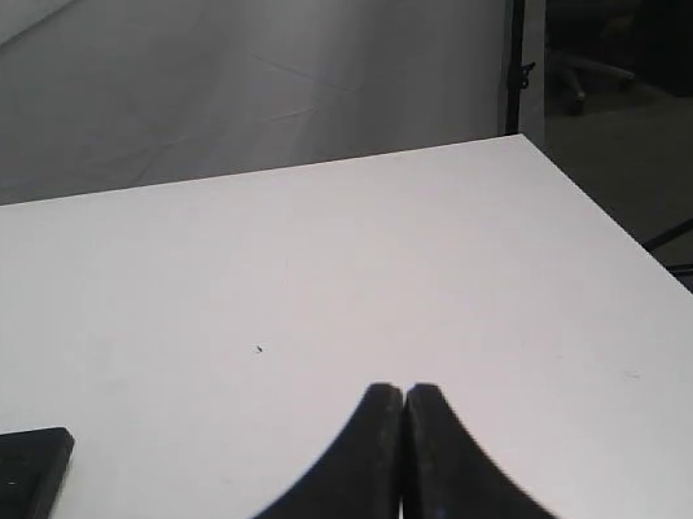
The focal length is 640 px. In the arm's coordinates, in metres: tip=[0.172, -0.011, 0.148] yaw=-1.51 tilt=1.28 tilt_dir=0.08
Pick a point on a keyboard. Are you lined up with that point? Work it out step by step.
Keyboard: pixel (23, 465)
Going straight down, the gripper lands: below the picture
Gap right in the picture: about -0.205 m
Gap up in the picture: about 0.139 m
Picture right, in the arm's axes = (cos(yaw), sin(yaw)) = (cos(-1.51), sin(-1.51)) = (0.061, -0.998)
Picture up, in the arm's axes = (-sin(yaw), cos(yaw)) = (0.998, 0.061)
Move = gap right * picture right + gap up * picture up = -0.205 * (0.061, -0.998) + 0.139 * (0.998, 0.061) = (0.126, 0.213) m
Target = tip + move = (0.172, -0.011) + (0.126, 0.213) = (0.298, 0.202) m
Length of the move = sqrt(0.126^2 + 0.213^2) = 0.247 m
Lined up (within 0.02 m)? 0.247 >= 0.02, so no
